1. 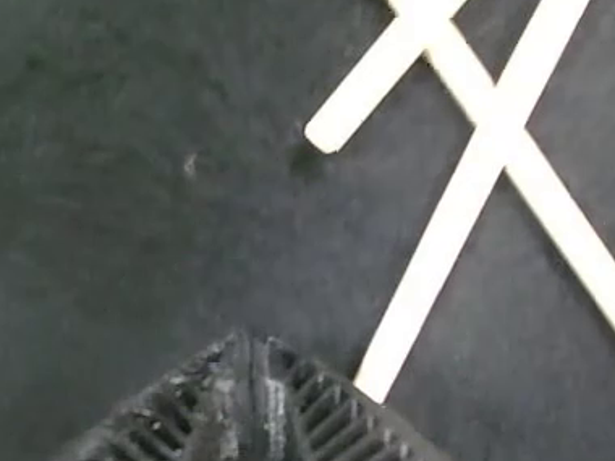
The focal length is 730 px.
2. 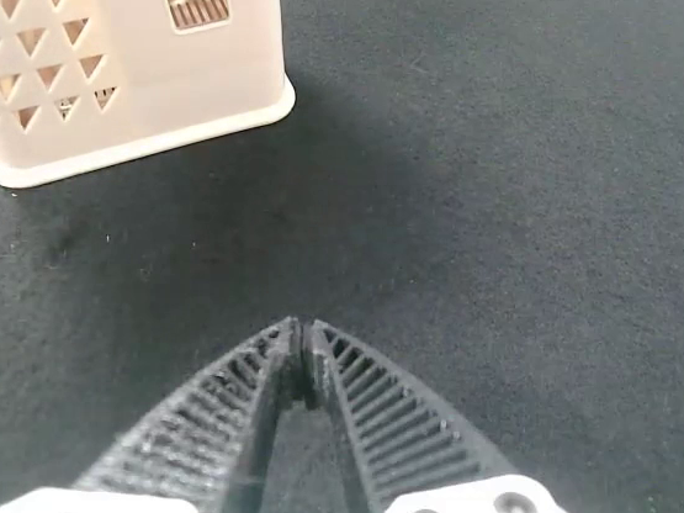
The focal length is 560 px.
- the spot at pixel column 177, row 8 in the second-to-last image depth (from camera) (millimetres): 108
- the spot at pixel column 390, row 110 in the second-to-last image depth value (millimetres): 113
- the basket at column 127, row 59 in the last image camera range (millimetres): 251
